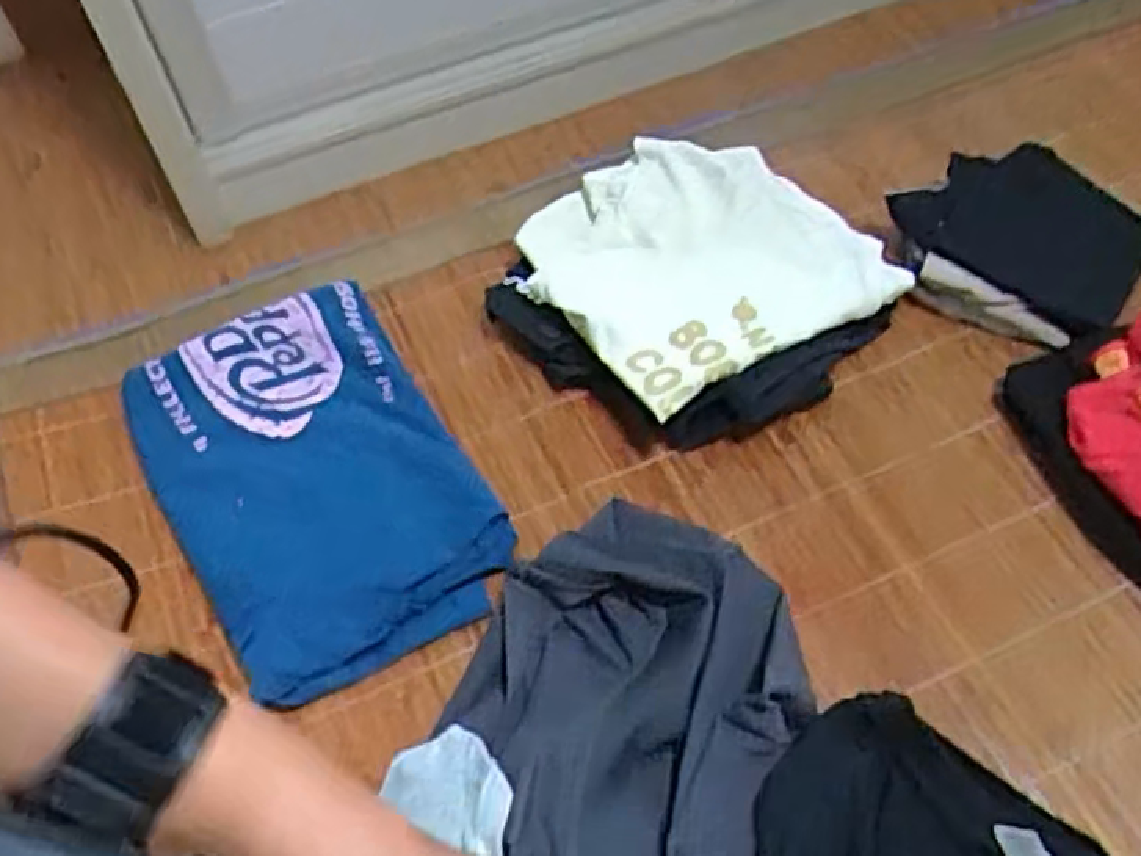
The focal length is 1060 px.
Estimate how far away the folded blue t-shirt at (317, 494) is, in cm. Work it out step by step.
Opposite edges: (233, 319), (400, 658)
Real size ≈ 25.0 cm
Size in pixels = √((400 − 233)² + (658 − 319)²) = 378 px
Depth = focal length × real size ÷ size in pixels = 1060 × 25.0 ÷ 378 = 70.1 cm
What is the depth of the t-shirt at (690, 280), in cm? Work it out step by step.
Opposite edges: (514, 237), (913, 285)
Real size ≈ 28.8 cm
Size in pixels = √((913 − 514)² + (285 − 237)²) = 402 px
Depth = focal length × real size ÷ size in pixels = 1060 × 28.8 ÷ 402 = 75.9 cm
